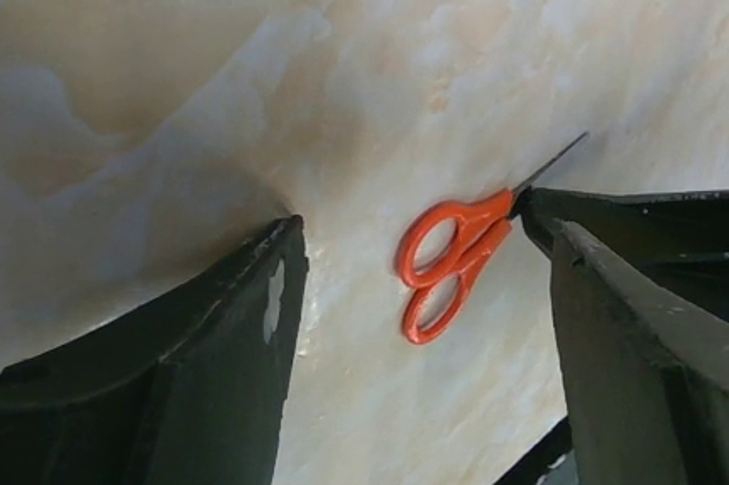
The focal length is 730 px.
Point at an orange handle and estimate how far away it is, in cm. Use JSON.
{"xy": [420, 333], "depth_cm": 21.3}
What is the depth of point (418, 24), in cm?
15.5
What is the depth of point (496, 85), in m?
0.189
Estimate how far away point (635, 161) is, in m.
0.293
